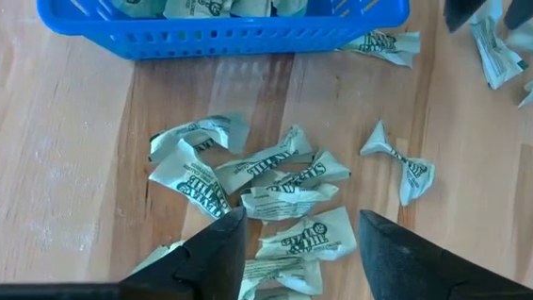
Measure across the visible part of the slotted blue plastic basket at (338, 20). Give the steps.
True size ≈ 13.4 cm
Opposite edges: (52, 29), (372, 29)
Apparent size = 372 − 52 = 320 px
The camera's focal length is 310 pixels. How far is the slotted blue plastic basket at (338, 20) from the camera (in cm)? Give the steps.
Distance = focal length × true size ÷ apparent size = 310 × 13.4 ÷ 320 = 13.0 cm
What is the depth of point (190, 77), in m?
0.169
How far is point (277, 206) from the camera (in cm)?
16.8
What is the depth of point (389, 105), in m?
0.196
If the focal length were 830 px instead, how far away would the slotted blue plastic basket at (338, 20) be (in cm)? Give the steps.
Distance = focal length × true size ÷ apparent size = 830 × 13.4 ÷ 320 = 34.8 cm
